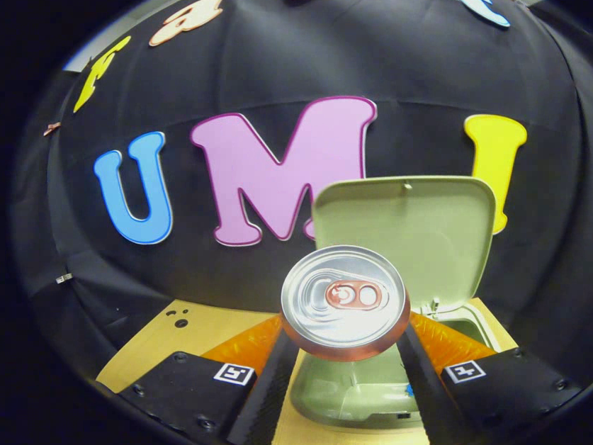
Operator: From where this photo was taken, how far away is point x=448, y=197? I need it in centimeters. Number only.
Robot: 17.3
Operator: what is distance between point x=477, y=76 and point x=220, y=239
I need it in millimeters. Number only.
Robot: 661
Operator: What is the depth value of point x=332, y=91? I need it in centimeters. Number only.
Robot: 32.1
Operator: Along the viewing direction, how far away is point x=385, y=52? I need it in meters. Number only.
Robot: 0.264
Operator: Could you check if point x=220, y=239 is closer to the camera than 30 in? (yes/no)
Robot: Yes.
